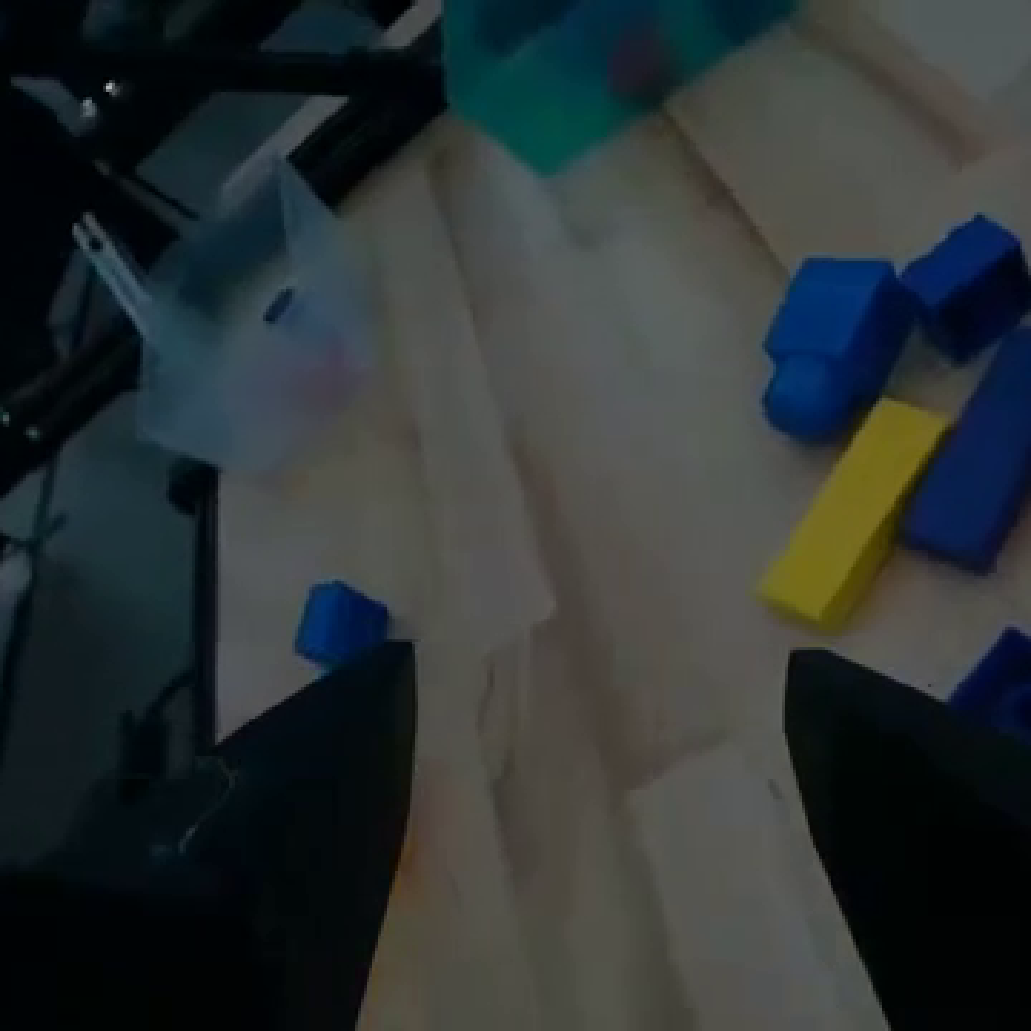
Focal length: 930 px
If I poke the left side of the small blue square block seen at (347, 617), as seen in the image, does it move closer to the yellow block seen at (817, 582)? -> yes
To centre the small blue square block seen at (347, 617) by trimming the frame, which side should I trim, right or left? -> right
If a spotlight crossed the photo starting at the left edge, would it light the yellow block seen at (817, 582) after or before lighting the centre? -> after
